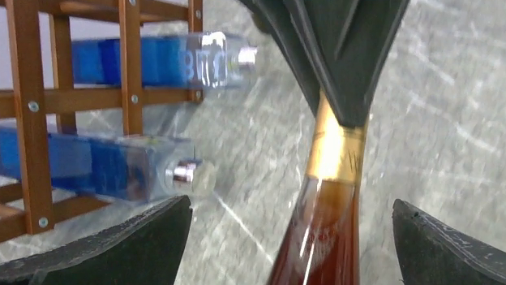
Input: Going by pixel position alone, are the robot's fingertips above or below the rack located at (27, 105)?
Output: below
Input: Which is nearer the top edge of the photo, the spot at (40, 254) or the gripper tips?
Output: the gripper tips
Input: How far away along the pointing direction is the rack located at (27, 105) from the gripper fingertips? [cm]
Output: ~14.1cm
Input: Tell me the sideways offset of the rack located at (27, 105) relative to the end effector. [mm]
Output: left: 230mm
